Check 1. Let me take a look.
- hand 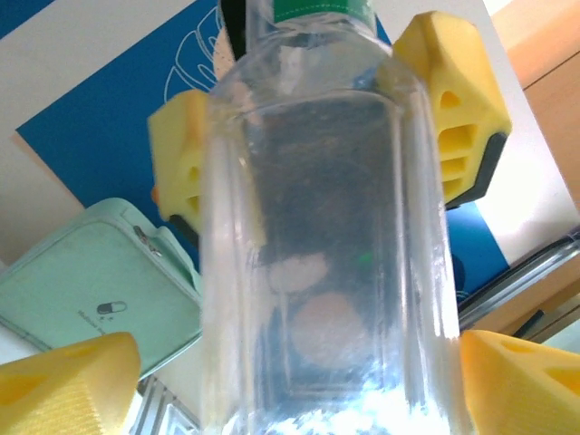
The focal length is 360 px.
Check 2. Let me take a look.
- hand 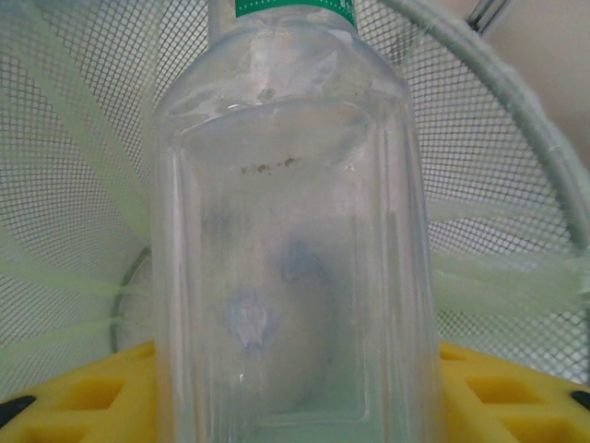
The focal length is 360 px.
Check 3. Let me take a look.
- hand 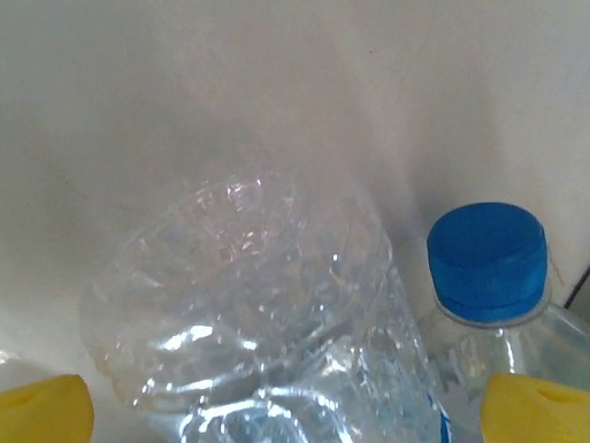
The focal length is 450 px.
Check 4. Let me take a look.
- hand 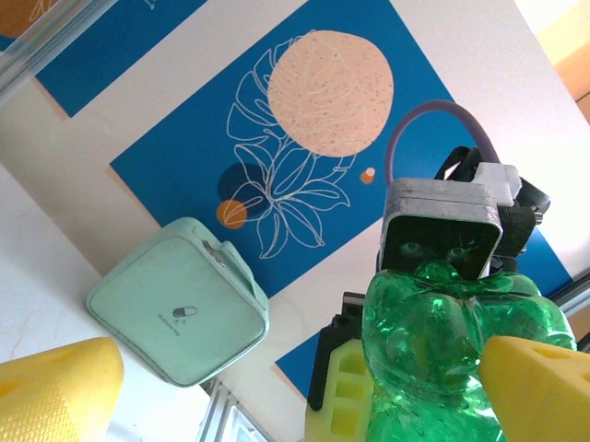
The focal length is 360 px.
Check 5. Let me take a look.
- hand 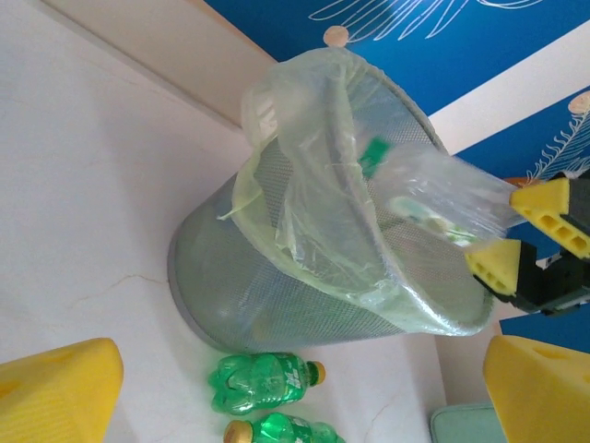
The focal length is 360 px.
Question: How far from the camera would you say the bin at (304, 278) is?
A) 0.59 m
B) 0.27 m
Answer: B)

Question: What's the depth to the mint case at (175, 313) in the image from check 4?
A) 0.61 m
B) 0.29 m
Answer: A)

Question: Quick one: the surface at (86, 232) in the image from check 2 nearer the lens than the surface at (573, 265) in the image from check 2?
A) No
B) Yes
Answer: A)

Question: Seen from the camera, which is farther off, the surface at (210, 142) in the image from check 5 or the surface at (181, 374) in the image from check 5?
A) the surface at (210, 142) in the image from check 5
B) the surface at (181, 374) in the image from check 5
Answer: A)

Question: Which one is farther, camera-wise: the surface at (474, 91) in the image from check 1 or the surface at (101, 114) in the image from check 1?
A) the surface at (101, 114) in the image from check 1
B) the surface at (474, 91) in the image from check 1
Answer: A)

